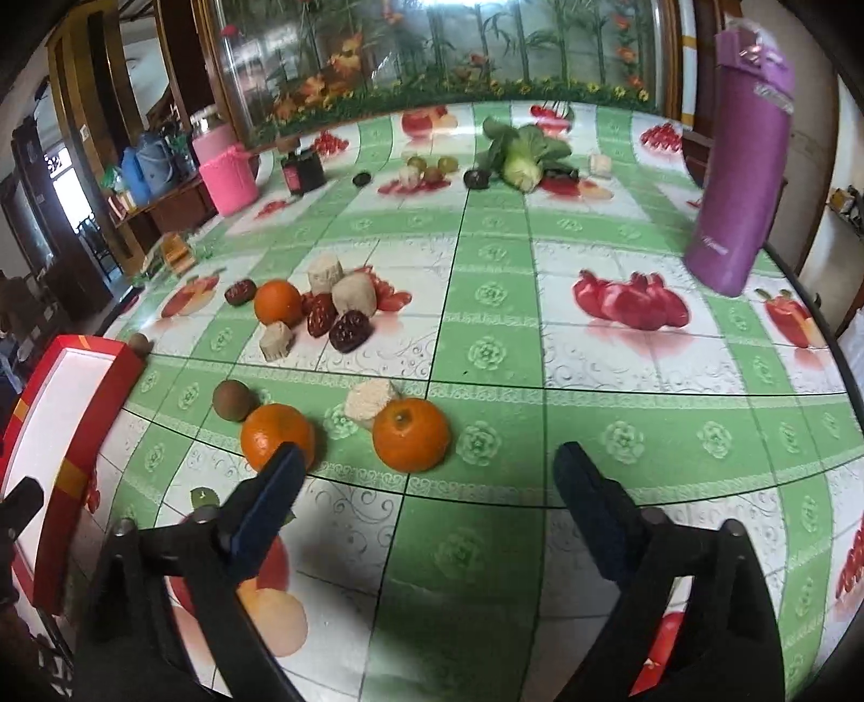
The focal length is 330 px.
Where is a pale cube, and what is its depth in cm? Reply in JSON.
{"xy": [372, 399], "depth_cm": 14.7}
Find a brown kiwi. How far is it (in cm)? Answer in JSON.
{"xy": [233, 399], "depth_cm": 15.4}
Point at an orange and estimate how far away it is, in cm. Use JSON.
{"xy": [411, 434], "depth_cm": 12.2}
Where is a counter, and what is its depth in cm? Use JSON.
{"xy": [486, 281], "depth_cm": 21.4}
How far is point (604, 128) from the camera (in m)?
0.366
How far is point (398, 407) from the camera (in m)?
0.129
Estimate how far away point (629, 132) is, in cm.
35.4
